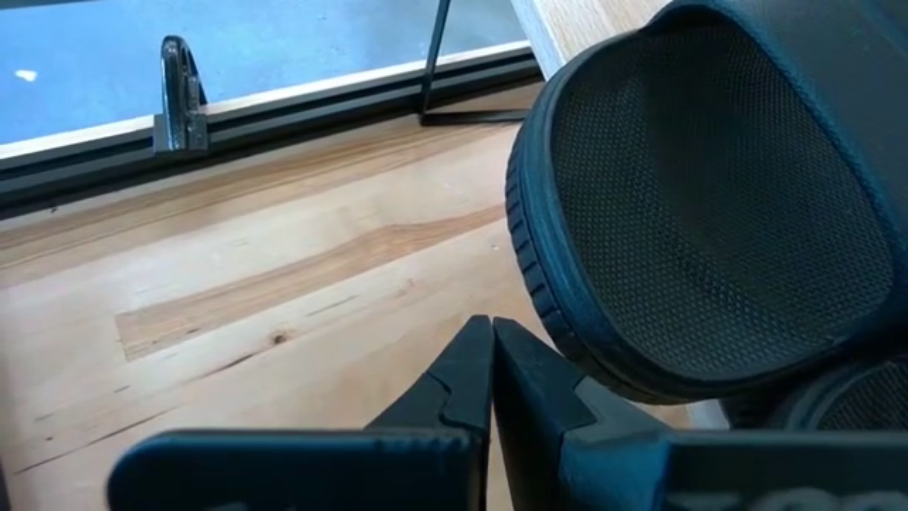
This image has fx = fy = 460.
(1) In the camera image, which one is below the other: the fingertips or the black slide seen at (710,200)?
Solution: The fingertips.
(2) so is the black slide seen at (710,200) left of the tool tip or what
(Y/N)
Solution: N.
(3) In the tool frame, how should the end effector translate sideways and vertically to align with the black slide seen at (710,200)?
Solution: 5.0 cm right, 3.1 cm up.
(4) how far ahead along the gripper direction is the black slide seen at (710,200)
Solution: About 1.0 cm.
